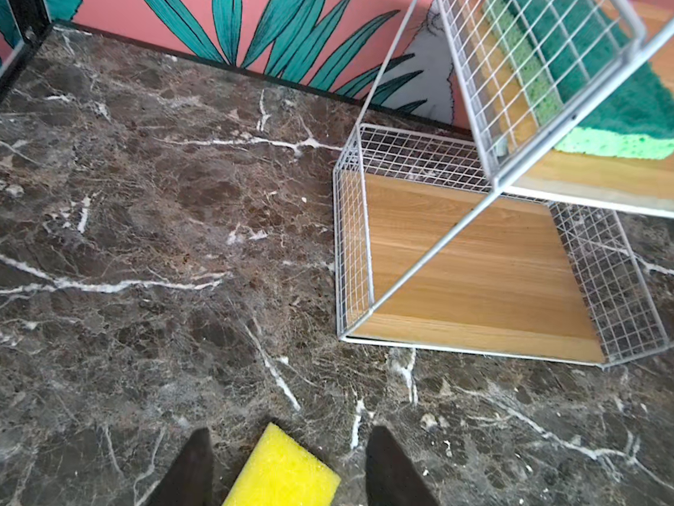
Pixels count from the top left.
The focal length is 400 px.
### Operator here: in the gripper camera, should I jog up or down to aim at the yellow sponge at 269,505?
down

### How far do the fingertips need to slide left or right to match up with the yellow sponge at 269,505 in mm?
left: 10 mm

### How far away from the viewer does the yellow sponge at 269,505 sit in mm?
approximately 297 mm

